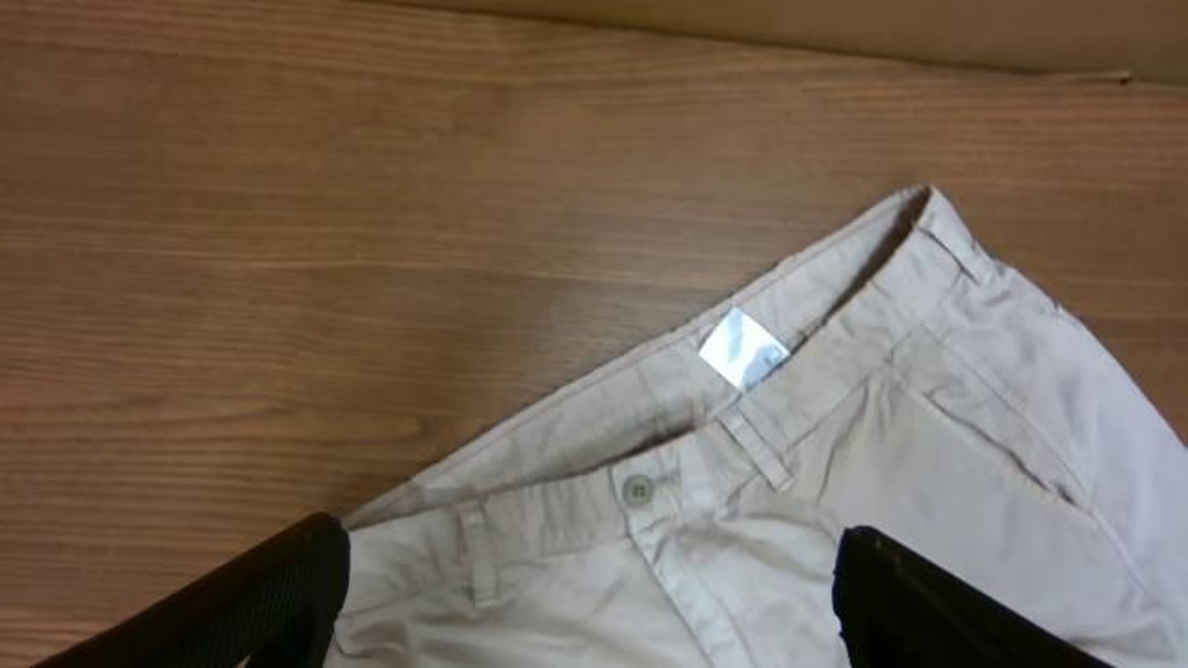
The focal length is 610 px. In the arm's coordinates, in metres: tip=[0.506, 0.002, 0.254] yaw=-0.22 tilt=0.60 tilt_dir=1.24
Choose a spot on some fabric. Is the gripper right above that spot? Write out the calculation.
Fabric: at (613, 539)
Going straight down, the gripper lands at: (561, 455)
Error right in the image ≈ 0.029 m
Error up in the image ≈ -0.046 m
Image right, in the arm's axes = (cos(yaw), sin(yaw)) = (cos(-0.22), sin(-0.22)) = (0.976, -0.218)
Image up, in the arm's axes = (-sin(yaw), cos(yaw)) = (0.218, 0.976)
Move = error right × image right + error up × image up = 0.029 × (0.976, -0.218) + (-0.046) × (0.218, 0.976) = (0.018, -0.051) m
Target = tip + move = (0.506, 0.002) + (0.018, -0.051) = (0.524, -0.049) m
Length of the move = √(0.018² + (-0.051)²) = 0.054 m
Lined up (within 0.02 m)? 0.054 ≥ 0.02, so no
